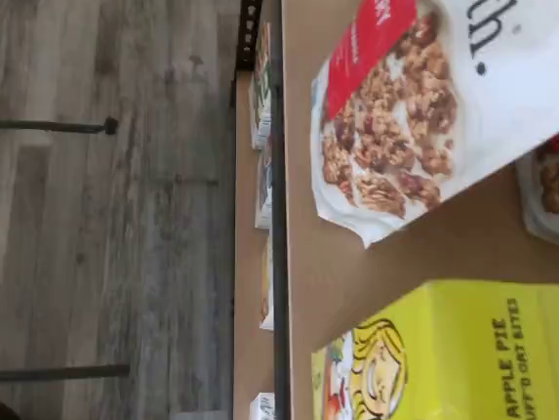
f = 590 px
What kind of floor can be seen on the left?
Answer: Grey wood-look planks
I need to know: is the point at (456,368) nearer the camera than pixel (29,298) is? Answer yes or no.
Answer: yes
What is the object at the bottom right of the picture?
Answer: It is a yellow box of apple pie flavoured stuffed oat bites.
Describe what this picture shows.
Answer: Packaged foods, including a white bag with granola clusters pictured on it and a yellow box, sit on brown shelves above a grey wood-look floor.
